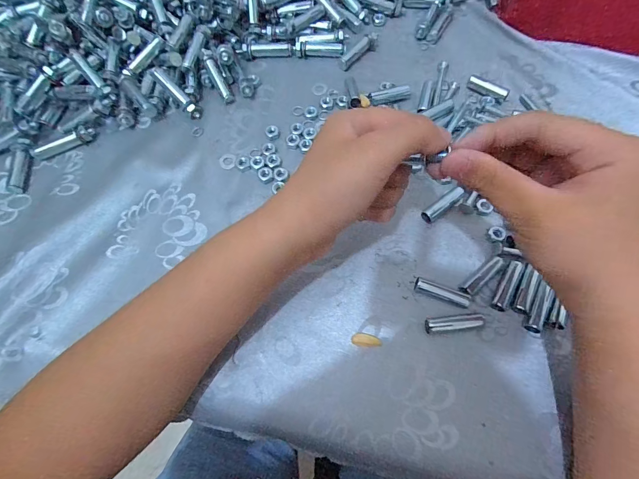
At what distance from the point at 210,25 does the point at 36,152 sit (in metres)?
0.203

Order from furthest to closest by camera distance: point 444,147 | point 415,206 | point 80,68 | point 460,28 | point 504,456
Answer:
point 460,28 → point 80,68 → point 415,206 → point 504,456 → point 444,147

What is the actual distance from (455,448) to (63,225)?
1.128ft

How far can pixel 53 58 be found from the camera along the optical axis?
0.304 meters

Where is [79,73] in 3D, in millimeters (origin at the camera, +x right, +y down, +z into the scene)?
(-226, -156, 303)

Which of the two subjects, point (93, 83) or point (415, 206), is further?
point (93, 83)

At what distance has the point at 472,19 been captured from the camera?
13.75 inches

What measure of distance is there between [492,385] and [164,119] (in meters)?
0.357

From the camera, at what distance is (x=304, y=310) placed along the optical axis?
24.3 cm

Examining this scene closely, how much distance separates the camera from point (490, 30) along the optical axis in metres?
0.344

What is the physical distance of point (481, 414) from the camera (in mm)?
215

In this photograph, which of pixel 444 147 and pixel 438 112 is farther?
pixel 438 112

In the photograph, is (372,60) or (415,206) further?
(372,60)

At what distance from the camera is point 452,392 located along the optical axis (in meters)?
0.220

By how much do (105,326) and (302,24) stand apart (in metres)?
0.334

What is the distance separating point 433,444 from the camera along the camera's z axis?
8.30 inches

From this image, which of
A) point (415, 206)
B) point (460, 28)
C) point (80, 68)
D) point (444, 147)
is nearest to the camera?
point (444, 147)

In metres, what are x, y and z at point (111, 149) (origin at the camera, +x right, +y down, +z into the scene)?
(-0.191, -0.083, 0.297)

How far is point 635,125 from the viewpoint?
29.9 centimetres

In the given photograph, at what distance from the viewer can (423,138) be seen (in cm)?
16.2

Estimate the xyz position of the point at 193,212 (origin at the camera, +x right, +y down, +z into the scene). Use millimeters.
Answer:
(-108, -23, 276)

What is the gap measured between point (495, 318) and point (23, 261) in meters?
0.365

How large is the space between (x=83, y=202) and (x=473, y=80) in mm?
377
